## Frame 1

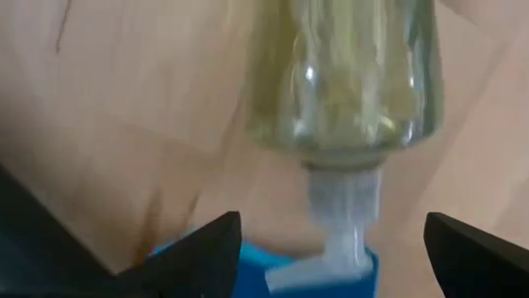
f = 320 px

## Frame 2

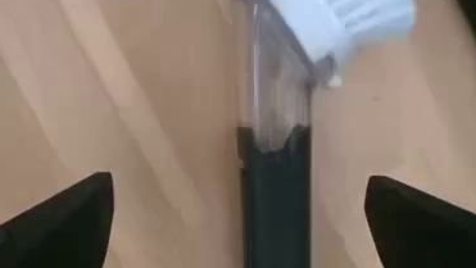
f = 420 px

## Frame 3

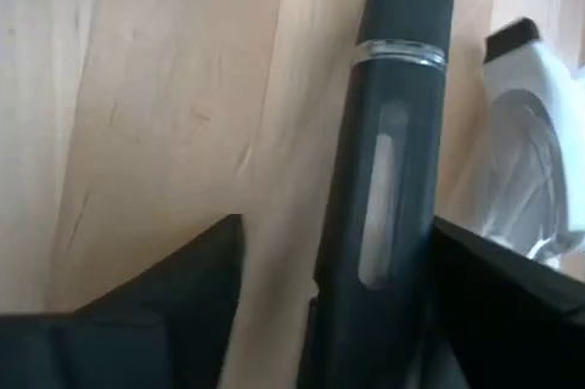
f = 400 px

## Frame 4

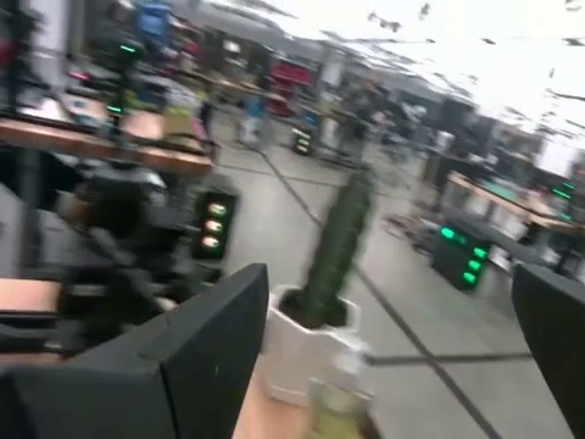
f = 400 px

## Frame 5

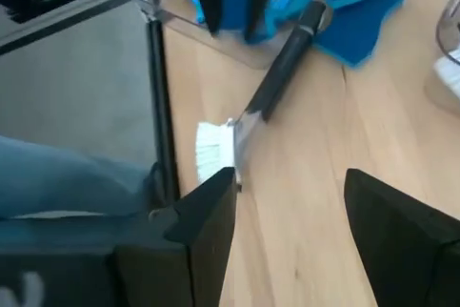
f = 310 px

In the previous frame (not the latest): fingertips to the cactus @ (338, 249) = 44.2 cm
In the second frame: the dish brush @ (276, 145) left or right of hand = right
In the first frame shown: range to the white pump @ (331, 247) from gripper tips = 4.5 cm
